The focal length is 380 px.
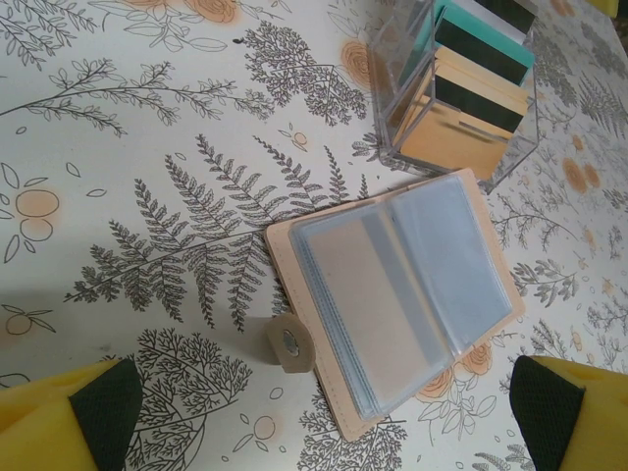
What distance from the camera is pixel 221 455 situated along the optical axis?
143 millimetres

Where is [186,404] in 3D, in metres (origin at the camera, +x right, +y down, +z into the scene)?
(-0.049, 0.063, 0.143)

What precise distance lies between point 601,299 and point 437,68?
0.260m

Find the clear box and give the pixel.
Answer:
(392,59)

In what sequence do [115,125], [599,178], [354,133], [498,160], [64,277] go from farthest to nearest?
[599,178] → [498,160] → [354,133] → [115,125] → [64,277]

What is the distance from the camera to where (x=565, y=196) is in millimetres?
356

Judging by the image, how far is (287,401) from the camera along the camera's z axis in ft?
0.532

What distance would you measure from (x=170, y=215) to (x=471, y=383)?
0.616 feet

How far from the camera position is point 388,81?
0.805 ft

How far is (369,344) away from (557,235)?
0.236 meters

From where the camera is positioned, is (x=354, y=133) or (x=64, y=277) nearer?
(x=64, y=277)

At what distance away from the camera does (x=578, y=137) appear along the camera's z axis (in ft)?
1.364

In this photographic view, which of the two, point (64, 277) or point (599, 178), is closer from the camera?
point (64, 277)

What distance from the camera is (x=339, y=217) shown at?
0.646 feet

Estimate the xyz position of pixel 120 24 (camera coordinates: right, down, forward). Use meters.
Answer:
(-0.092, -0.099, 0.177)

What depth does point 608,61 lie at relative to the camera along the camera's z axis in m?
0.569

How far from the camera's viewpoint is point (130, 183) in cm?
15.7

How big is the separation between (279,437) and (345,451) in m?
0.034
